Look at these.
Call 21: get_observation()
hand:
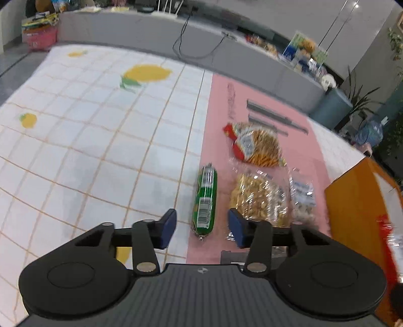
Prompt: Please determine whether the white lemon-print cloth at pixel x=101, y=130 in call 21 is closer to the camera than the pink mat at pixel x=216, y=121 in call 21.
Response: Yes.

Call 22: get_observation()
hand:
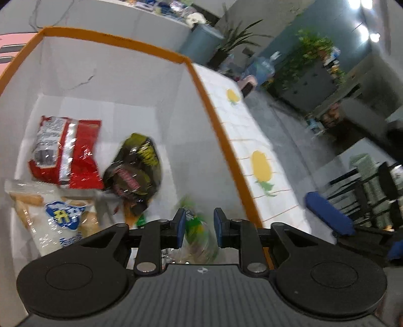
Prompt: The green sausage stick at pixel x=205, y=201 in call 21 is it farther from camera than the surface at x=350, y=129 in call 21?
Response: No.

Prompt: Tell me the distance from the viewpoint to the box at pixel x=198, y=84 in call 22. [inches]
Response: 8.4

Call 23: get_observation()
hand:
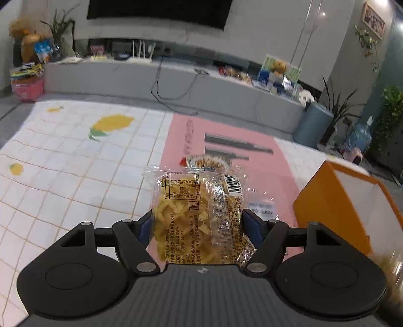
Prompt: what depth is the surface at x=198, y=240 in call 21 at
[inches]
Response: 7.3

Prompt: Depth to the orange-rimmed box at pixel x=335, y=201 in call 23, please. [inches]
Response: 8.5

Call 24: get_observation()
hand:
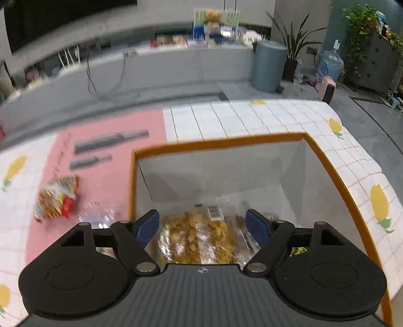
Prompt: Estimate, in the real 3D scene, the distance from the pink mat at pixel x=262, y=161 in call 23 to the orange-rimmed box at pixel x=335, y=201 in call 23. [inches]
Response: 8.0

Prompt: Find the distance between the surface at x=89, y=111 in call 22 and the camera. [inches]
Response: 8.7

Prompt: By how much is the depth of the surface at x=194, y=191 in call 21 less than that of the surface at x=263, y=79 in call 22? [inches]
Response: 69.1

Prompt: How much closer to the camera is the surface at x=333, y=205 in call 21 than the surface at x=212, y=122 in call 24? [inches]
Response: 4.4

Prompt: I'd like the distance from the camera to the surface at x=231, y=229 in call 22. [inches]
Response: 4.2

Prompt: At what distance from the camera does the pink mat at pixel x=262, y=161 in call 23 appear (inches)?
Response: 15.8

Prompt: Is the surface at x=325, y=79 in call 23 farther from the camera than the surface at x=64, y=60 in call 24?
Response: Yes.

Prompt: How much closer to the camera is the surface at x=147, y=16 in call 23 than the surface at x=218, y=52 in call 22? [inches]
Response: 18.6

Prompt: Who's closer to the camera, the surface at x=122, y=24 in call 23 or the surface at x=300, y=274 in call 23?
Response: surface at x=300, y=274 in call 23

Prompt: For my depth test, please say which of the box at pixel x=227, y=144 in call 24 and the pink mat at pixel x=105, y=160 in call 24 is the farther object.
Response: pink mat

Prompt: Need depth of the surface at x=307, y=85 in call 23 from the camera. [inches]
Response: 59.7

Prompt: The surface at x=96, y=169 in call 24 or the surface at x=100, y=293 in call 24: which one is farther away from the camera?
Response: surface at x=96, y=169 in call 24

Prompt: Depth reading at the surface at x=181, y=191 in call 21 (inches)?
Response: 8.3

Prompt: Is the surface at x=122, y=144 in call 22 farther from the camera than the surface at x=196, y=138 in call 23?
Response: No.

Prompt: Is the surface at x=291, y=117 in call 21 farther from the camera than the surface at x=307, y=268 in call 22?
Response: Yes.

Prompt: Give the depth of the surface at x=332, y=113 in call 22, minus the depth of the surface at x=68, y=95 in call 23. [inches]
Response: 96.8

